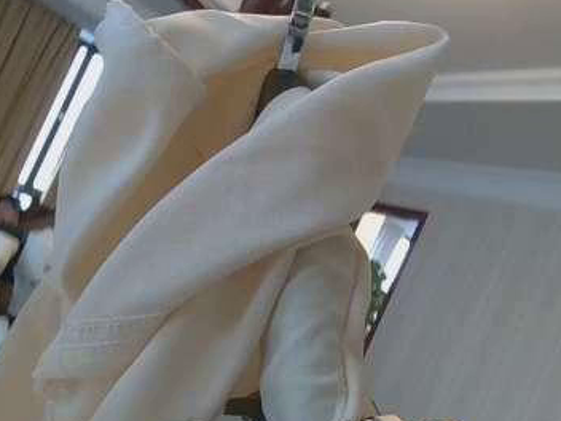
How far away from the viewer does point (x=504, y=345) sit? From the viewpoint of this photo, point (x=504, y=345) is 3.84 m away.
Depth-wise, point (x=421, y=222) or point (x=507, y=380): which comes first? Of point (x=507, y=380) and point (x=421, y=222), the one nearer the lens is point (x=507, y=380).
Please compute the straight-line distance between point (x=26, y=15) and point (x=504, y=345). A string stretched from point (x=26, y=15) to point (x=504, y=345) would measure 4.02 m.
